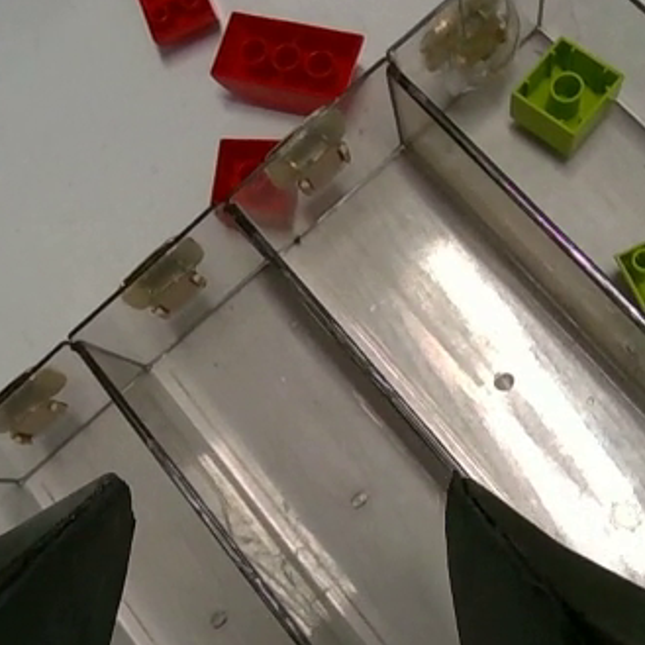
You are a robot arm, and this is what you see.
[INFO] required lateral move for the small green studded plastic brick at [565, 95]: Right.
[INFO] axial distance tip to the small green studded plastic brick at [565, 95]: 9 in.
